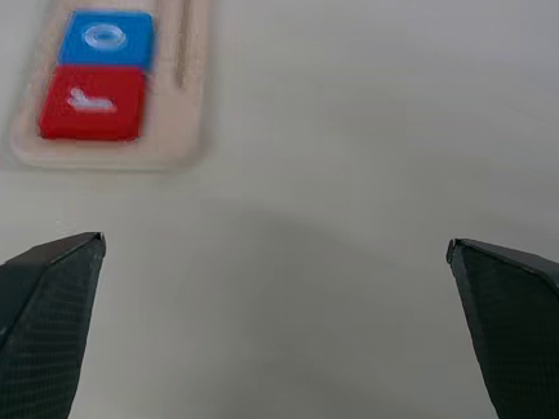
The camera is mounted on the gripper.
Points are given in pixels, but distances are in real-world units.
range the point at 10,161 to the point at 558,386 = 6.2 inches
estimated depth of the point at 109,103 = 6.4 inches
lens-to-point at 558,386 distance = 2.8 inches
